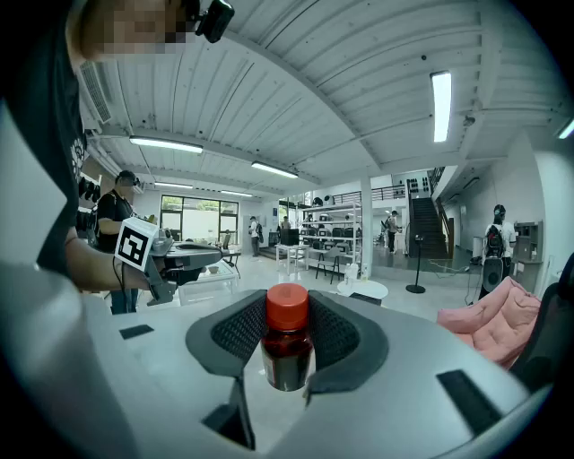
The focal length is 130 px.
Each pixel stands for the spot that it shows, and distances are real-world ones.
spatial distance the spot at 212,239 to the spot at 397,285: 6.60 metres
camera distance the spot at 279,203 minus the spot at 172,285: 5.44 metres
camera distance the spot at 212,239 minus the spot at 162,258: 5.34 metres
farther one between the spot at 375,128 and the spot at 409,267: the spot at 409,267
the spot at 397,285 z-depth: 2.42 metres
